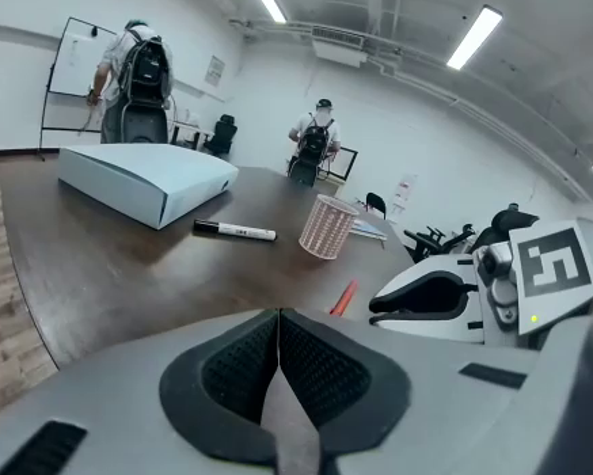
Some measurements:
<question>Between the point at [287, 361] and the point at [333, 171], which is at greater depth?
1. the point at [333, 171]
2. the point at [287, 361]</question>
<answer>1. the point at [333, 171]</answer>
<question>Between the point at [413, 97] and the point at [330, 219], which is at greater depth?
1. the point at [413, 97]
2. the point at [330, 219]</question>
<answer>1. the point at [413, 97]</answer>
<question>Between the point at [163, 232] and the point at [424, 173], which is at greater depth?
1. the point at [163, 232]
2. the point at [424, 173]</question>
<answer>2. the point at [424, 173]</answer>
